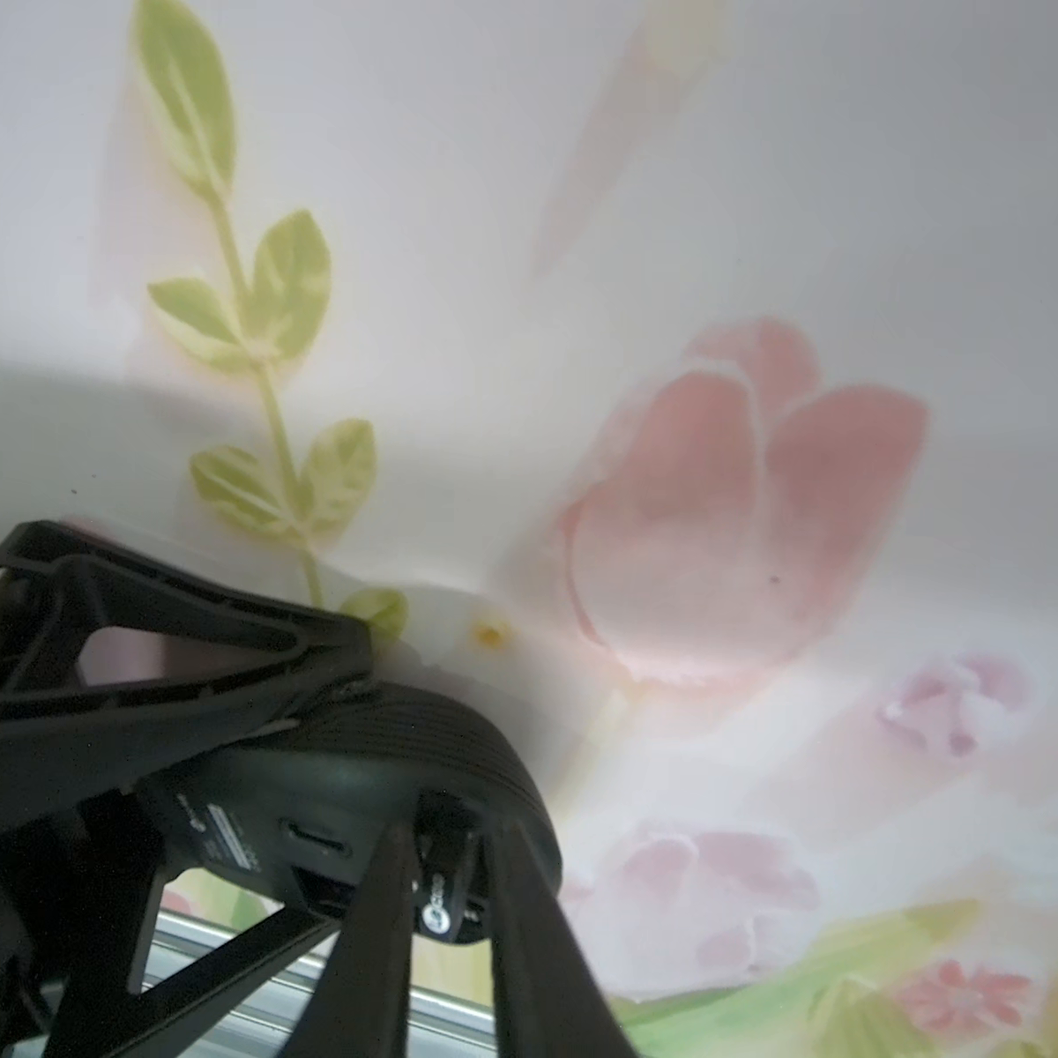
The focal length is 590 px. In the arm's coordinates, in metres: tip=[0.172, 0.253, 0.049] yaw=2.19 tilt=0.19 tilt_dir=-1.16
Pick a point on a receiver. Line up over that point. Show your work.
Receiver: pixel (439, 906)
Spot straight below the gripper: (460, 800)
Offset right in the picture: about -0.001 m
Offset up in the picture: about -0.014 m
Picture right, in the arm's axes = (cos(yaw), sin(yaw)) = (cos(2.19), sin(2.19)) = (-0.580, 0.814)
Picture up, in the arm's axes = (-sin(yaw), cos(yaw)) = (-0.814, -0.580)
Move = offset right * picture right + offset up * picture up = -0.001 * (-0.580, 0.814) + (-0.014) * (-0.814, -0.580) = (0.012, 0.007) m
Goal = tip + move = (0.172, 0.253) + (0.012, 0.007) = (0.184, 0.260) m
Length of the move = sqrt(0.012^2 + 0.007^2) = 0.014 m
Lined up already (within 0.02 m)? 0.014 < 0.02, so yes
